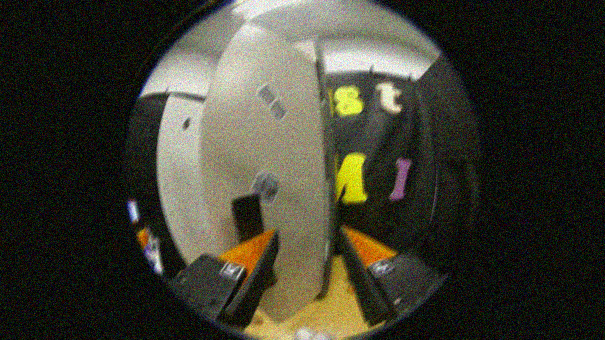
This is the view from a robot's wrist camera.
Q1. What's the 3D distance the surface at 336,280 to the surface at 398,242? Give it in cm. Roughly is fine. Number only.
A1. 55

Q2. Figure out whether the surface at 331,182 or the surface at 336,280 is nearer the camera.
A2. surface at 331,182

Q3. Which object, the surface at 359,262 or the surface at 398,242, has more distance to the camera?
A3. surface at 398,242

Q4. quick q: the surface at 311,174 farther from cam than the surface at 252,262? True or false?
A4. true

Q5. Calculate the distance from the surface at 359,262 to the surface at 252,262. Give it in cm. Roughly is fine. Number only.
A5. 8

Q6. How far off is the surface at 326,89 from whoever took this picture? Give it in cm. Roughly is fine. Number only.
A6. 26

